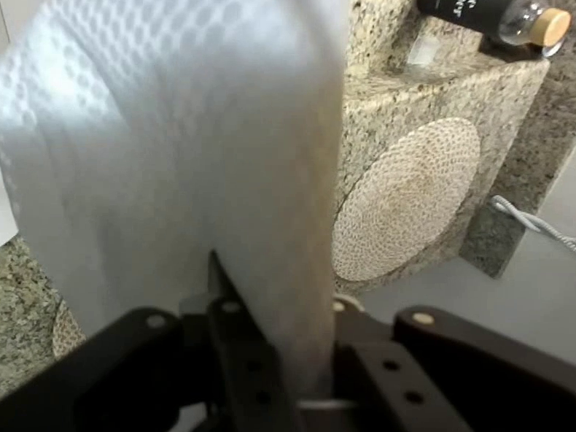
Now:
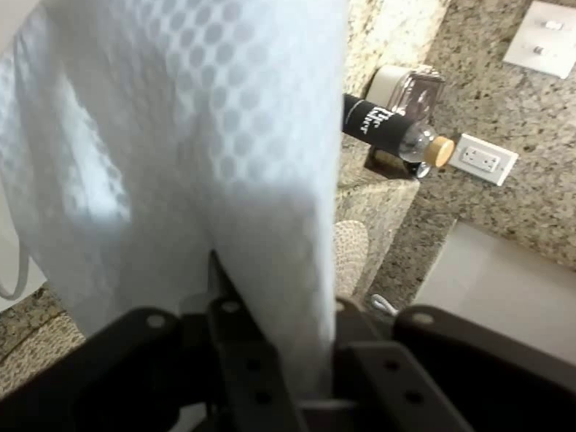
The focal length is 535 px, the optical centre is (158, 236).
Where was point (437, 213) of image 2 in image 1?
[572, 97]
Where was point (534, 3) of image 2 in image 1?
out of view
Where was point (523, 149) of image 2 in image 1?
out of view
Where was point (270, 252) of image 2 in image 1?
moved
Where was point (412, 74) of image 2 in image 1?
out of view
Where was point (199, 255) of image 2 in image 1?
moved
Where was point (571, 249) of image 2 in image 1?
out of view
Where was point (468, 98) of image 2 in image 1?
out of view
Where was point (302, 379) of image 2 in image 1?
on the gripper
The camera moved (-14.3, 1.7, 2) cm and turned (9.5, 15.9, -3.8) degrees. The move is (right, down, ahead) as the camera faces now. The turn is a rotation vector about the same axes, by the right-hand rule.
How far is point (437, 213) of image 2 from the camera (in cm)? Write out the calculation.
In image 1: (572, 97)
Lens distortion: small
With the camera's turn undone = (572, 97) rotated by (-9.5, -15.9, 3.8) degrees = (370, 221)
Disparity in x = 370 − 437 = -67 px
Pixels from centre = 370 − 158 = 212 px
Depth = (focal length × move right − pixels from centre × move ahead) / disparity = (535 × (-14.3) − 212 × 2) / (-67) = (-7650.5 − 424) / (-67) = -8074.5 / (-67) = 120.5 cm
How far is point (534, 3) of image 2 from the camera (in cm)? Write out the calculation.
In image 1: out of view, so can't triangulate
Depth ≈ 101.6 cm
